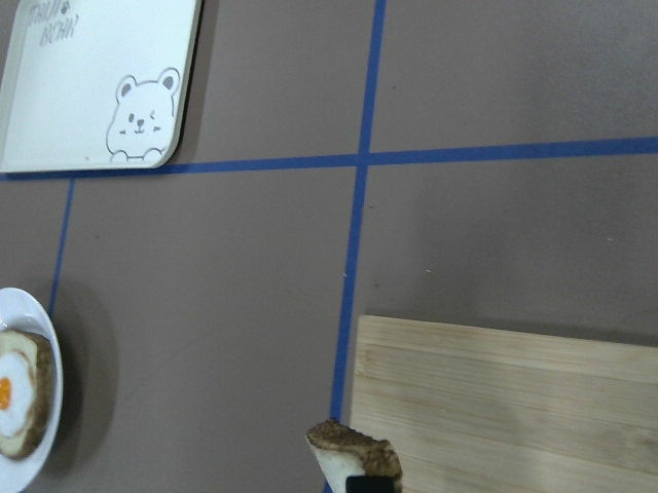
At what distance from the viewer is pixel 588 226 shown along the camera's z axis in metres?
0.296

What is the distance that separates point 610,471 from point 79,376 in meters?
0.500

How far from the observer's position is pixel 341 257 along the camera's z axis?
380 mm

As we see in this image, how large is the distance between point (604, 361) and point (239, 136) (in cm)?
35.0

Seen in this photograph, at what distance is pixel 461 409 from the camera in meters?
0.301

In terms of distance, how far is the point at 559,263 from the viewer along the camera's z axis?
30.1cm

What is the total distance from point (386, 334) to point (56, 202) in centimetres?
47.4

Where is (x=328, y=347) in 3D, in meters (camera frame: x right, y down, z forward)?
(-0.001, 0.081, 0.374)

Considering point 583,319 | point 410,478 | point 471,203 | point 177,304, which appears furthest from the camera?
point 177,304

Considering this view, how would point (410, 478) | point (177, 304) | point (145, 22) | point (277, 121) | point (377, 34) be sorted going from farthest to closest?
1. point (145, 22)
2. point (177, 304)
3. point (277, 121)
4. point (377, 34)
5. point (410, 478)

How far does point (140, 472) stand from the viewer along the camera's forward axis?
0.454m

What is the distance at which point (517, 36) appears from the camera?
33.6 cm

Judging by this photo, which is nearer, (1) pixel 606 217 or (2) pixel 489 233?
(1) pixel 606 217

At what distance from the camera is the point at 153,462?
0.447m

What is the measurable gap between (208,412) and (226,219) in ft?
0.577

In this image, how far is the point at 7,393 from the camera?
0.533 m

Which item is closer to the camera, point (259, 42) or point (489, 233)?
point (489, 233)

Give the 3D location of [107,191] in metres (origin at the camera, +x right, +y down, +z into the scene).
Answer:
(-0.255, -0.061, 0.543)

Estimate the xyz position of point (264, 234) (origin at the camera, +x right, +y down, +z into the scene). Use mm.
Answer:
(-58, -9, 422)

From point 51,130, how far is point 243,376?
441 millimetres

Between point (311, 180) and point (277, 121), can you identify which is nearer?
point (311, 180)

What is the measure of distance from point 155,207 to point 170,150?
0.204 feet

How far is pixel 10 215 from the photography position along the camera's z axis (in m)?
0.643
